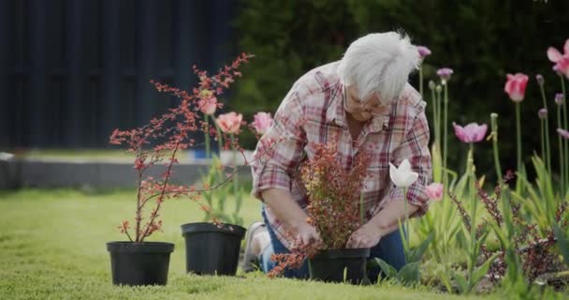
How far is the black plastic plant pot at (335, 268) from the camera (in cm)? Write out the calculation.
Opposite edges: (309, 265), (366, 266)
True span ≈ 21.6 cm
Span in pixels = sqrt((366 - 309)^2 + (266 - 265)^2) = 57 px
Focal length ≈ 1680 px
Distance from the camera = focal length * true span / span in pixels = 1680 * 21.6 / 57 = 636.6 cm
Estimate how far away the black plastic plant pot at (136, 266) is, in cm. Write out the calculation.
Opposite edges: (106, 248), (173, 250)
True span ≈ 24.8 cm
Span in pixels = sqrt((173 - 106)^2 + (250 - 248)^2) = 67 px
Distance from the camera = focal length * true span / span in pixels = 1680 * 24.8 / 67 = 621.9 cm
